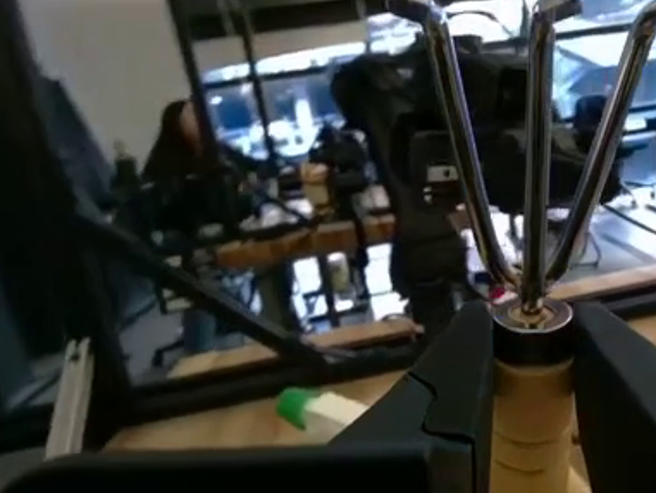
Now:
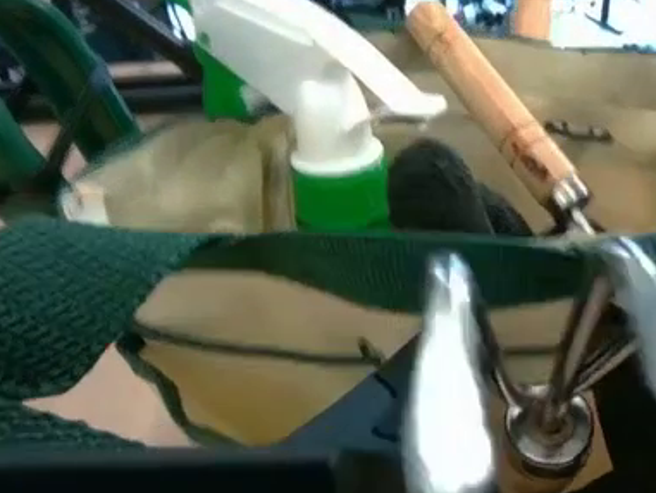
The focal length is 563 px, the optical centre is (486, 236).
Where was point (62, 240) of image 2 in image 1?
out of view
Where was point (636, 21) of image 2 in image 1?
out of view
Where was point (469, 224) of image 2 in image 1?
out of view
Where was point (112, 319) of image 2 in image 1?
out of view
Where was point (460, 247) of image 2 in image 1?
out of view
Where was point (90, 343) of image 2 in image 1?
out of view
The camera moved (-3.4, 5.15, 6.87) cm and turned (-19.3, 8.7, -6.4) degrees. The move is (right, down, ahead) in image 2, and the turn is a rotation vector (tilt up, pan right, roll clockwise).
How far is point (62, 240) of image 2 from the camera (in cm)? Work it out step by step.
Same point in image 1: out of view, so can't triangulate
Depth by eye ≈ 9.1 cm
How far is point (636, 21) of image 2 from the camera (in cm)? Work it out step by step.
Same point in image 1: out of view, so can't triangulate
Depth by eye ≈ 415.4 cm
